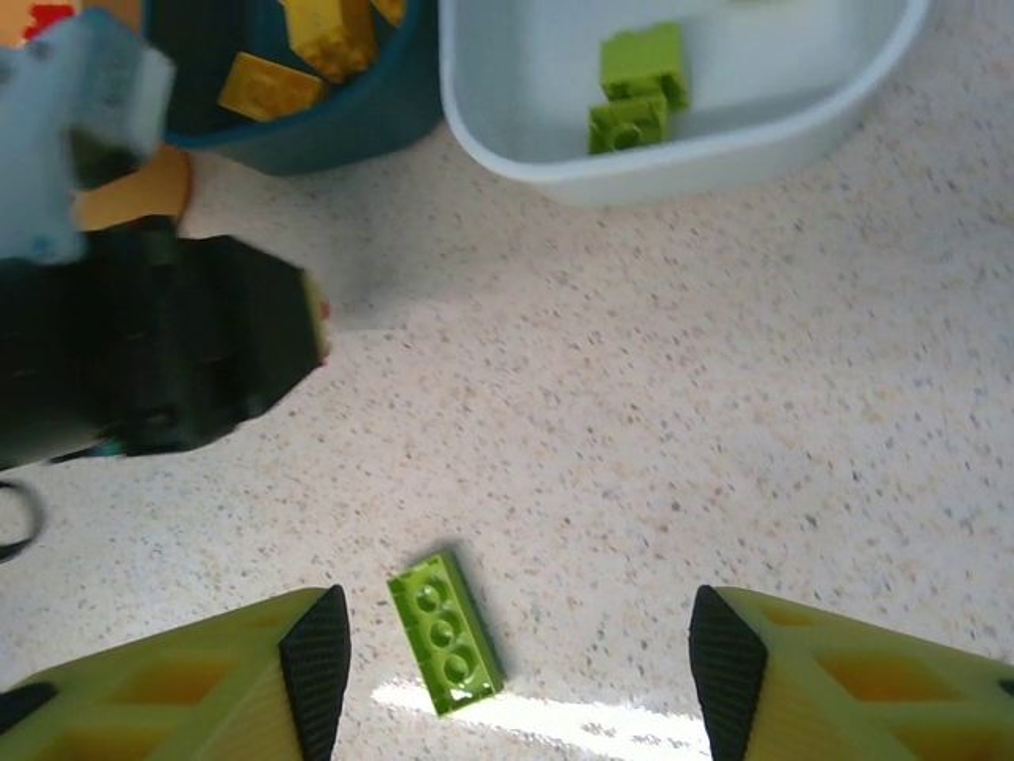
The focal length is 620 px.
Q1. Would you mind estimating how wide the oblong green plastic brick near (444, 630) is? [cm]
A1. About 3.5 centimetres.

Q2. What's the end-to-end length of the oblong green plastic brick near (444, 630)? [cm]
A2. Somewhere around 6.4 centimetres.

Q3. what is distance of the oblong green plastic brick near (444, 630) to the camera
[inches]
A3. I'd say 10.9 inches.

